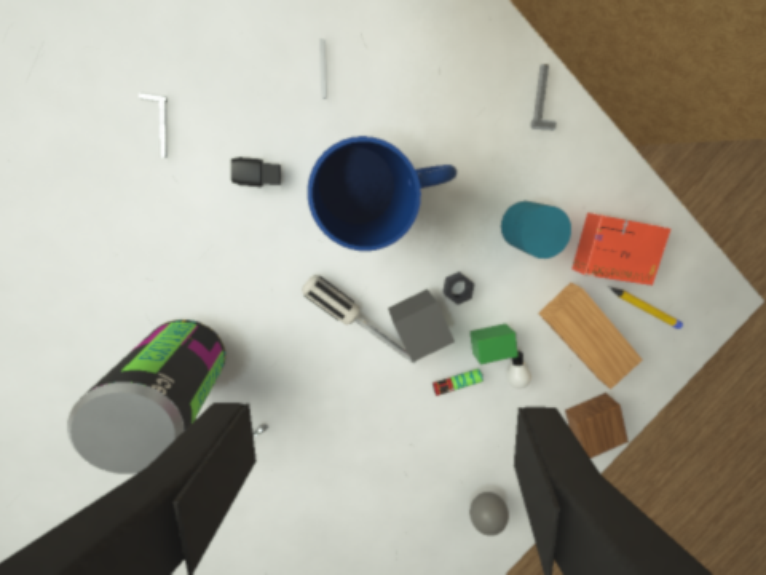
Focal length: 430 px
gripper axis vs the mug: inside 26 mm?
Nope.

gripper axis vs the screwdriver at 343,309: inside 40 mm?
Nope.

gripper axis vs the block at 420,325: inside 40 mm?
Nope.

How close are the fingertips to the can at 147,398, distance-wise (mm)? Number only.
227

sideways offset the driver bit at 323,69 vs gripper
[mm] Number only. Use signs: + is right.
-72

